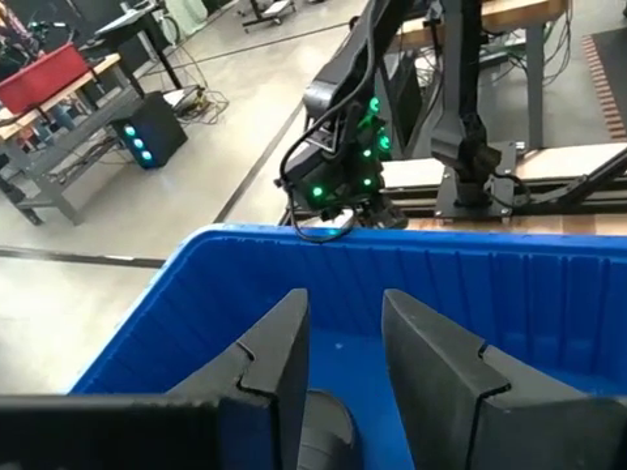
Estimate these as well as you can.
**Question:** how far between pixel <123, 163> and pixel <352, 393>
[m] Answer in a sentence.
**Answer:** My estimate is 3.97 m.

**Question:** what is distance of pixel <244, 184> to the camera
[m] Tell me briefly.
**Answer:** 2.91 m or so.

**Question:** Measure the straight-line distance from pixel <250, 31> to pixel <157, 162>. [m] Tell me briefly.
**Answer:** 3.05 m or so.

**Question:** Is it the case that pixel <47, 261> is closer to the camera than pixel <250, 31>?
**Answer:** yes

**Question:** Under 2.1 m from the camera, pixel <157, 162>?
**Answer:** no

